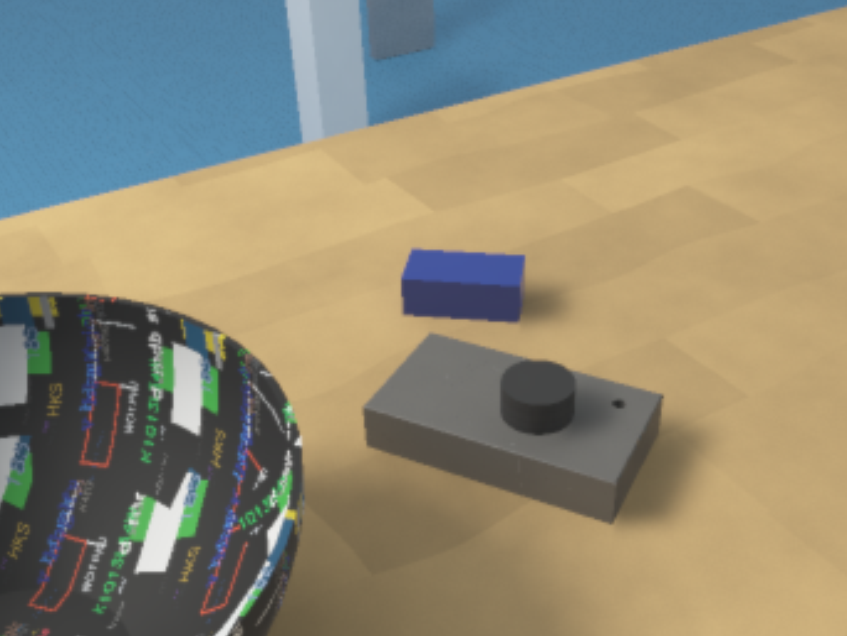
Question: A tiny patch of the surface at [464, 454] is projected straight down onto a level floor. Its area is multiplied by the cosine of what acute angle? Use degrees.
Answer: 90°

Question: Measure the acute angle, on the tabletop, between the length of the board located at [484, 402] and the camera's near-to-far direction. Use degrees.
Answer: 61°

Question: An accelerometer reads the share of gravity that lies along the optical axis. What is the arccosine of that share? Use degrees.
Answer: 56°

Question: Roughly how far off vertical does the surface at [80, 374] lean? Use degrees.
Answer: 26°

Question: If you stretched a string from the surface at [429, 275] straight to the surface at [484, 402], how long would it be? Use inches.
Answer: 3.1 inches

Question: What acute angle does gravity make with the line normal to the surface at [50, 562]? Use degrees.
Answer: 35°

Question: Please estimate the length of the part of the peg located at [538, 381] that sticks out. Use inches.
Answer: 0.4 inches

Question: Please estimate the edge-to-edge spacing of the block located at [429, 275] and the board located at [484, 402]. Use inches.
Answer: 1.3 inches

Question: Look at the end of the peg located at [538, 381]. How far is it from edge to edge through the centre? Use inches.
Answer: 0.9 inches

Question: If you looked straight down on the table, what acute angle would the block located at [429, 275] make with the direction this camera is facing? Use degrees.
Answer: 79°

